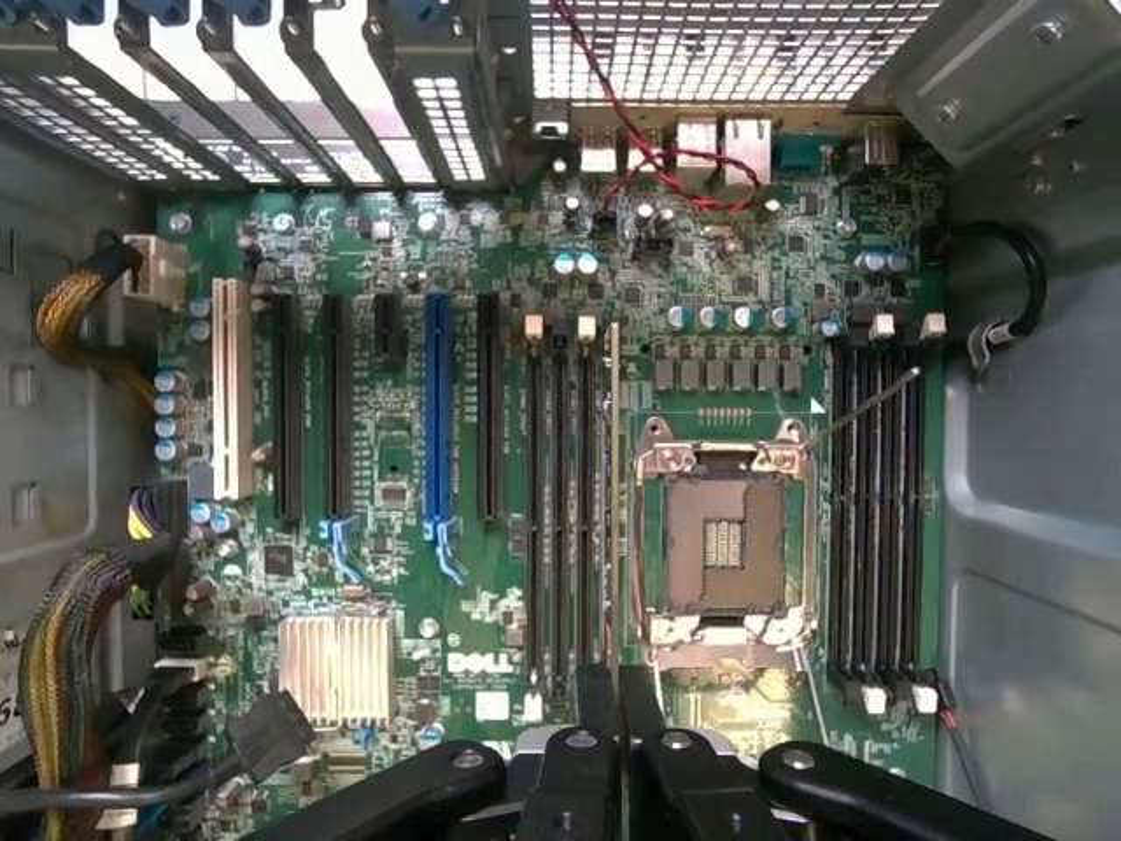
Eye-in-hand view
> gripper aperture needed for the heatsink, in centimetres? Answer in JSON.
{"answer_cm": 4.6}
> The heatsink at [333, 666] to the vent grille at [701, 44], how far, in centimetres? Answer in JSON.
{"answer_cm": 26.1}
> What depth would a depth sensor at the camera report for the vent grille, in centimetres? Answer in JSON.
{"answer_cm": 20.5}
